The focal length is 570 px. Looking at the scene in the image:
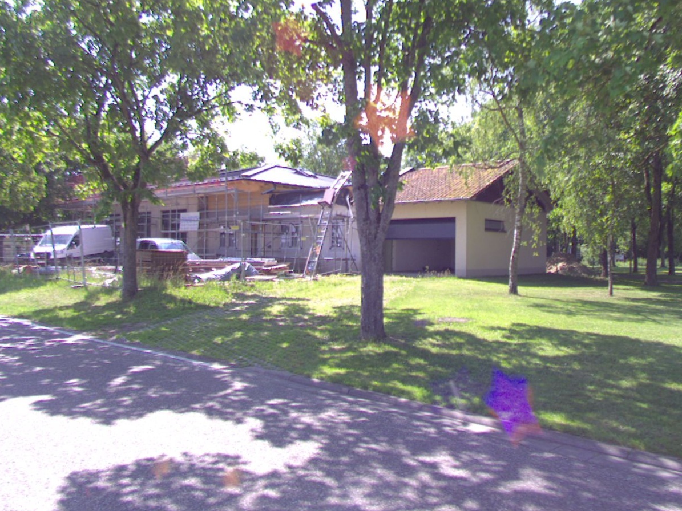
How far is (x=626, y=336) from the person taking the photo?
29.3 feet

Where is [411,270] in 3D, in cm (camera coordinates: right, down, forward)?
(358, 74, 2872)

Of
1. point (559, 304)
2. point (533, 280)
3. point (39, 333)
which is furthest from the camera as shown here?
point (533, 280)

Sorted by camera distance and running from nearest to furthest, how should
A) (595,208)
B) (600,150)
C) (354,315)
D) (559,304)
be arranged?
1. (354,315)
2. (559,304)
3. (600,150)
4. (595,208)

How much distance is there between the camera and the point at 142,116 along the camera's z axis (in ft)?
44.2

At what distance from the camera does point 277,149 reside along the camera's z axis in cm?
1631

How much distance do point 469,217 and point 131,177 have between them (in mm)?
13908

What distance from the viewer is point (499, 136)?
18056 mm

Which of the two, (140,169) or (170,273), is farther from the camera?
(170,273)

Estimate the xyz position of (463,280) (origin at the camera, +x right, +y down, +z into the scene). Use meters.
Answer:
(4.40, 0.88, 20.18)

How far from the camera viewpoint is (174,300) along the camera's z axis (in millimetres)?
13974

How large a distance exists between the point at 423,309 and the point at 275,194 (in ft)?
68.6

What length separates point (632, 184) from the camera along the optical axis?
1634cm

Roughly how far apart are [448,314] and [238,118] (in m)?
9.74

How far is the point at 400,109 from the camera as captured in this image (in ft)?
29.2

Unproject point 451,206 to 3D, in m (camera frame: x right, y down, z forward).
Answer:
(4.73, -2.03, 23.98)

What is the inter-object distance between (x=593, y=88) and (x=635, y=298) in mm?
11609

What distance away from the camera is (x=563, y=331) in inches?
370

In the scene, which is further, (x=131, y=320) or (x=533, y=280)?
(x=533, y=280)

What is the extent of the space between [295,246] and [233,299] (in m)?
16.0

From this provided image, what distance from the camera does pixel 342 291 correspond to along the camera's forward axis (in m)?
16.7

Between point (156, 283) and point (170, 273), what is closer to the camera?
point (156, 283)

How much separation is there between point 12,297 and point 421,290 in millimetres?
11936
